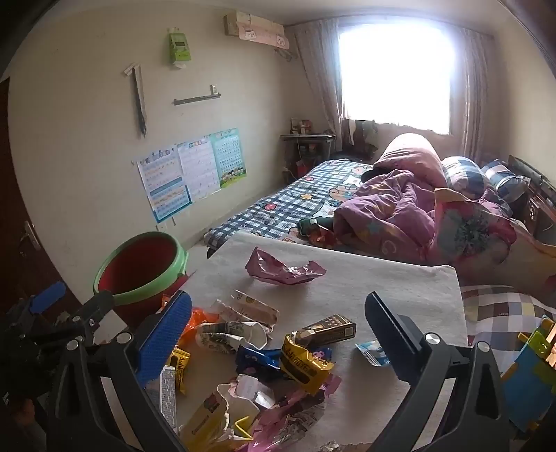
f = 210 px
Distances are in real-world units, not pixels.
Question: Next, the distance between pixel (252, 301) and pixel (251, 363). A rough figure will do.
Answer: 0.10m

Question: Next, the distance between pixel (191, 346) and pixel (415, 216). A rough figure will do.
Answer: 0.99m

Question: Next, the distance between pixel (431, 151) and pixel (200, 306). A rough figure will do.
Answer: 1.85m

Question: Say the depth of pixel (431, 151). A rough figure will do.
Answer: 1.30m

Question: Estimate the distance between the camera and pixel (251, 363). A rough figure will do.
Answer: 0.23m

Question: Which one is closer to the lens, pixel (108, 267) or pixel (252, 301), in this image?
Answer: pixel (252, 301)

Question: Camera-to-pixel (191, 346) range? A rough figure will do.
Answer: 0.28m

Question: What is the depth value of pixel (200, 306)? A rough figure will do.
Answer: 0.35m

